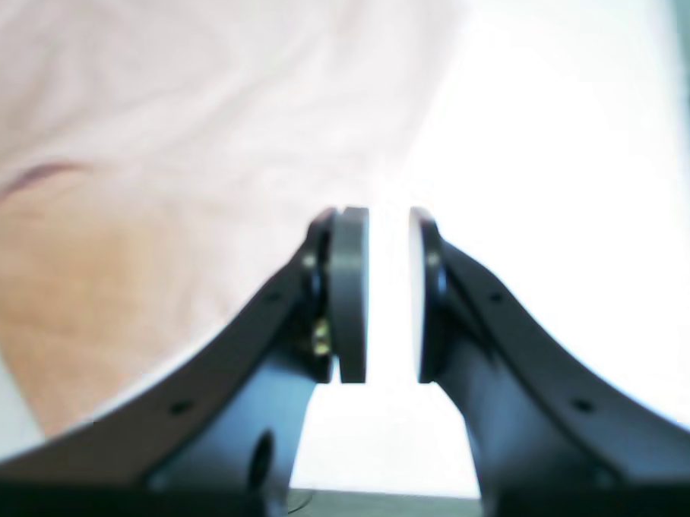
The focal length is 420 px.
1. How far back from the lens is the point at <544, 228>, in inches? Digits only.
9.8
2. I'd like the distance from the camera to the point at <115, 254>. (in inches) Digits only.
9.8
3. How far off is the point at <229, 128> from the point at <288, 137>, in inches? Digits only.
1.4
